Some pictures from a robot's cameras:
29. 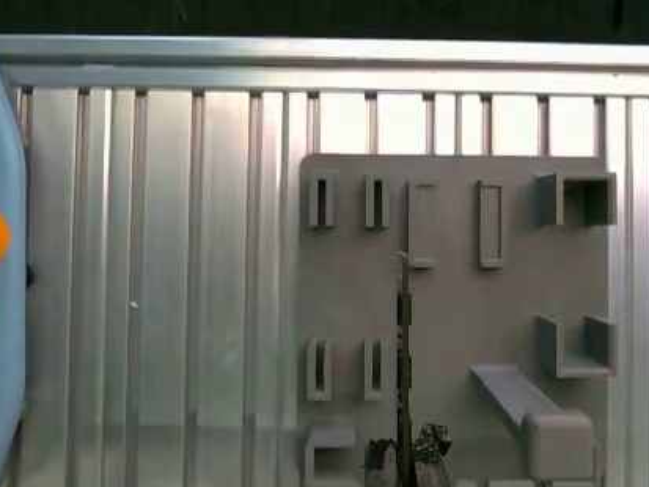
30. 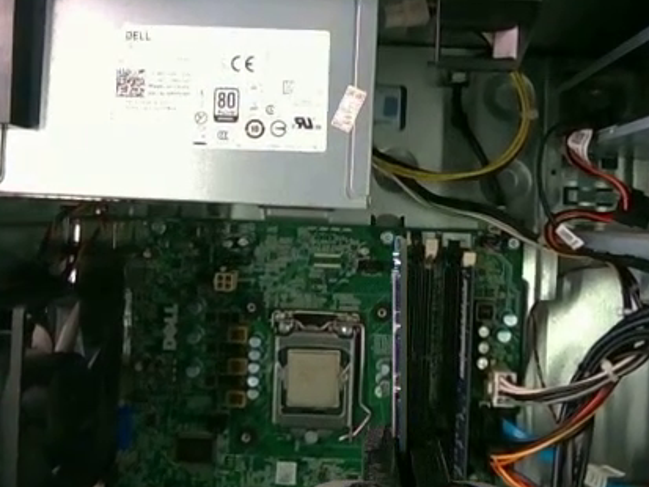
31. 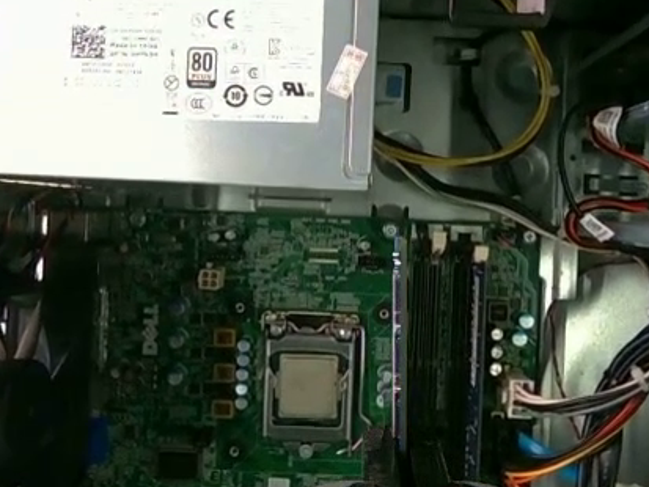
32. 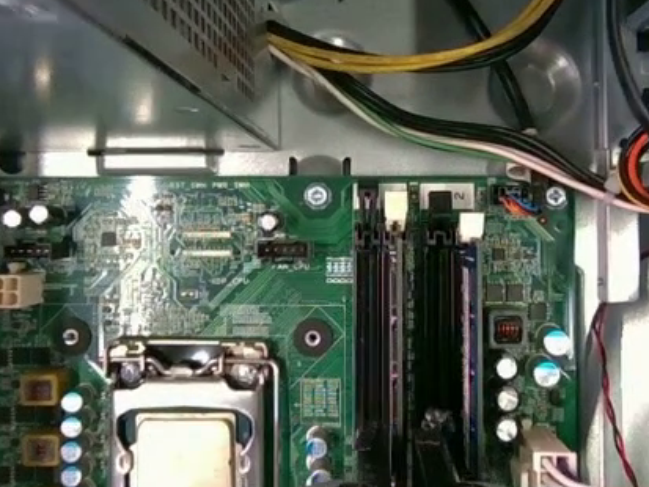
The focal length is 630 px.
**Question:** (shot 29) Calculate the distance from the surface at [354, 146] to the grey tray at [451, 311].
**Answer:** 12.9 cm.

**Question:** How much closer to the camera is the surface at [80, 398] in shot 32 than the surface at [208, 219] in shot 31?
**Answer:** 13.7 cm.

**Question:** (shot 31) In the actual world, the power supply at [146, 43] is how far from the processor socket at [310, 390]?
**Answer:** 19.9 cm.

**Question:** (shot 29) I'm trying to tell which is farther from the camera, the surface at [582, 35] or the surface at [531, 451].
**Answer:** The surface at [582, 35].

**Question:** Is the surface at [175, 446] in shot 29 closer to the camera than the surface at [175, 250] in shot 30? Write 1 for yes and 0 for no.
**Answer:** 0

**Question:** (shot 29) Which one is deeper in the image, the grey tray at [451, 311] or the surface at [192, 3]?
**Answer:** The surface at [192, 3].

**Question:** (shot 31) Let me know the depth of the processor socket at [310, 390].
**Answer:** 32.3 cm.

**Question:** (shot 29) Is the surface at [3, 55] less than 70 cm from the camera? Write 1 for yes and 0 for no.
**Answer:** 1

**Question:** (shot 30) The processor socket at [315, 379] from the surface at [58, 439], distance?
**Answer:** 13.9 cm.

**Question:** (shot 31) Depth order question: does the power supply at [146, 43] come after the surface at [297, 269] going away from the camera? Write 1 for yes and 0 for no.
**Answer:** 0

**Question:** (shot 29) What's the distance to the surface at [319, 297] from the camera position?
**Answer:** 41.9 cm.

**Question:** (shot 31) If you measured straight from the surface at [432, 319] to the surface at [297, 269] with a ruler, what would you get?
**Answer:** 7.4 cm.

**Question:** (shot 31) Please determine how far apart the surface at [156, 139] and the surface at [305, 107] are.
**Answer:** 4.5 cm.

